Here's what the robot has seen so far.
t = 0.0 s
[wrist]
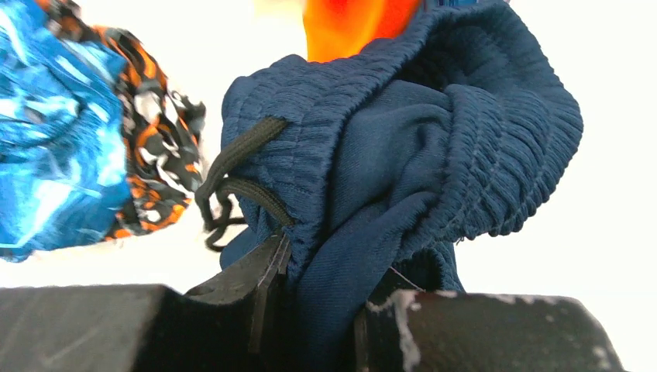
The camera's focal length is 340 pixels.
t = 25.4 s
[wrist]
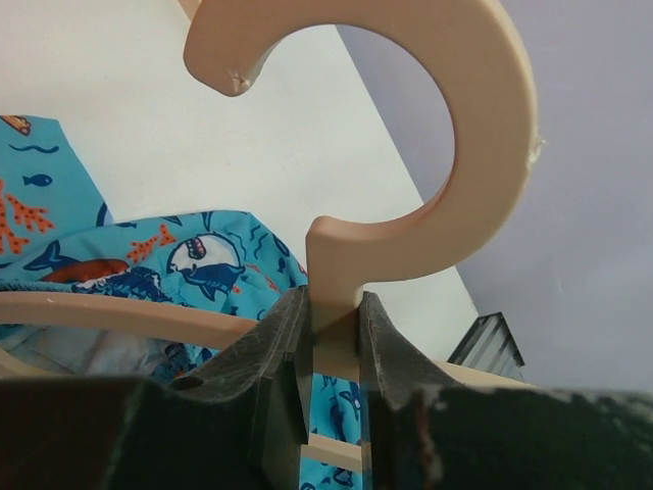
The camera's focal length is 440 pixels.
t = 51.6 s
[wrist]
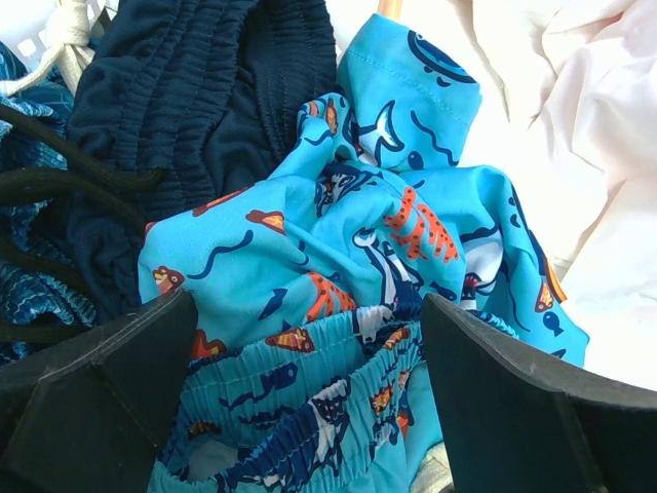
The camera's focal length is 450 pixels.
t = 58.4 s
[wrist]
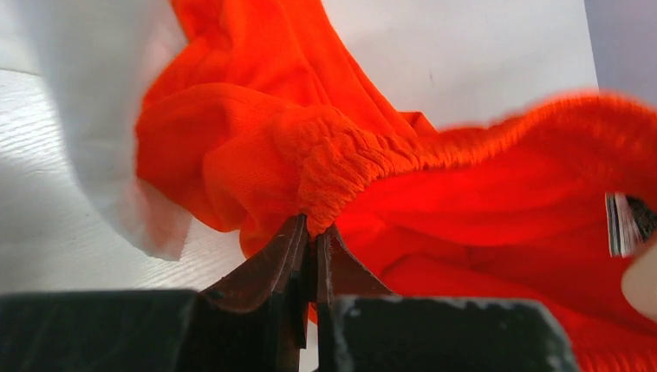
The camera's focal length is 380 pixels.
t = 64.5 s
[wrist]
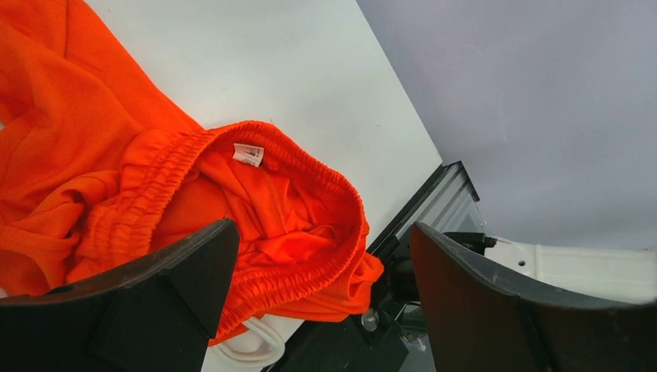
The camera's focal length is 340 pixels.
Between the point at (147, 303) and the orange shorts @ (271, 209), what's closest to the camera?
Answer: the point at (147, 303)
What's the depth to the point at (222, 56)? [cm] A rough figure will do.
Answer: 39 cm
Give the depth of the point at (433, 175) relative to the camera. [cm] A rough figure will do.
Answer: 62 cm
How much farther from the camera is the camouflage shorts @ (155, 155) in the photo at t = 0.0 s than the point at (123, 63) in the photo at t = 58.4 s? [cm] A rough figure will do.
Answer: 6 cm
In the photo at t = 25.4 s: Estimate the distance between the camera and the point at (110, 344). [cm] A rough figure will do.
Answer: 29 cm
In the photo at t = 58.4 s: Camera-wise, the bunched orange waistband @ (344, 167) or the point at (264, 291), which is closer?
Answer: the point at (264, 291)
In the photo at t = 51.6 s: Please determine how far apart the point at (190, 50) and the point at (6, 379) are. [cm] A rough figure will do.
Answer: 16 cm
